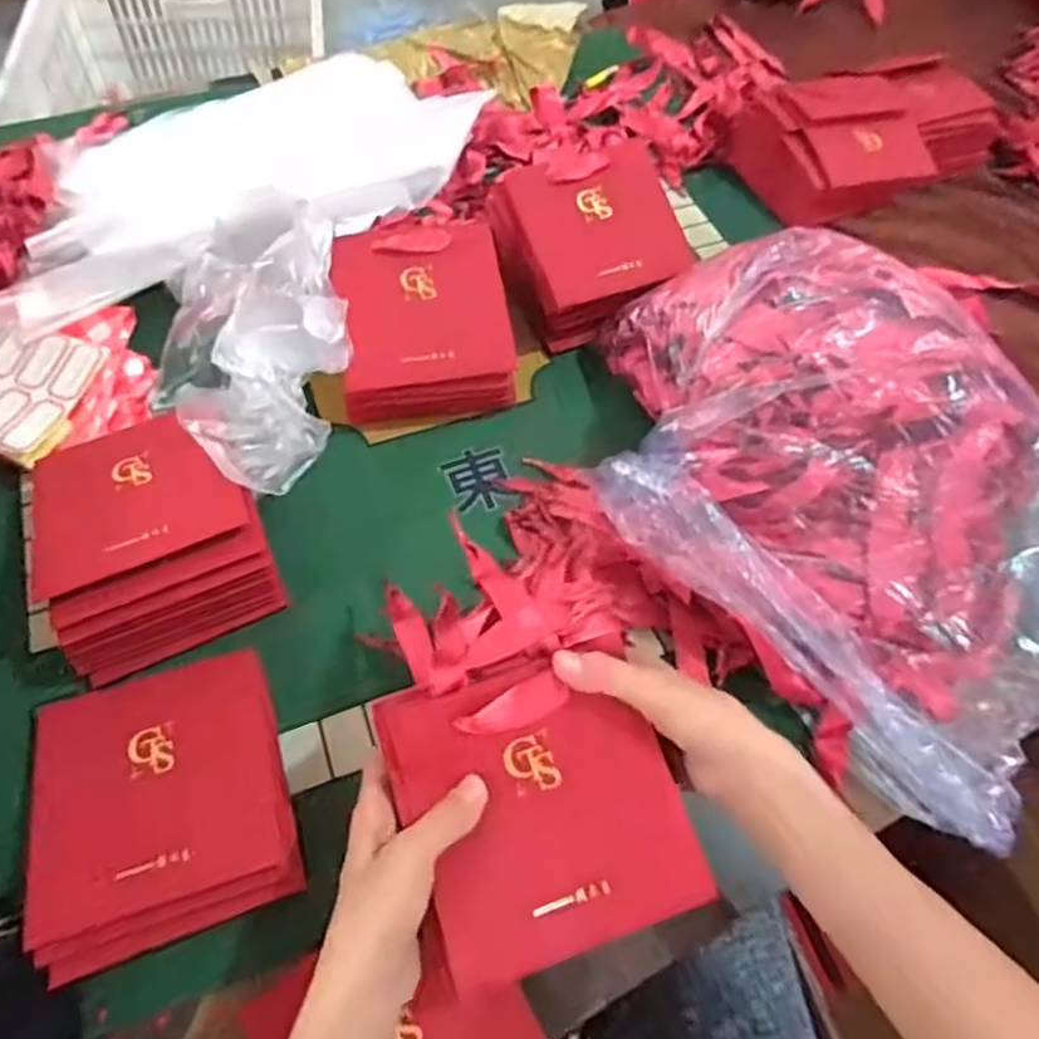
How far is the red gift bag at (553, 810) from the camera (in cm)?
40.8
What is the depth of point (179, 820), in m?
0.457
